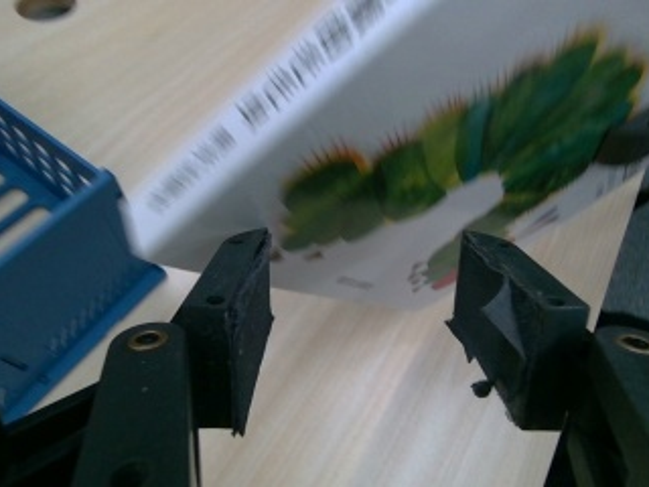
Does the cover near (465, 153) or the spot at (522, 404) sit farther from the camera?
cover near (465, 153)
Does the spot at (236, 74) or the spot at (374, 343) sit farther from the camera?
spot at (236, 74)
Does the spot at (114, 293) or the spot at (31, 252) sit farther from the camera?
spot at (114, 293)
Does the spot at (526, 437) or the spot at (55, 236) sit farther from the camera?
spot at (526, 437)
Can you estimate how far the cover near (465, 153) is from the spot at (522, 404)? Answer in inches.
3.4
how far away is the spot at (31, 252) from the spot at (55, 236)
Answer in inches.
0.4
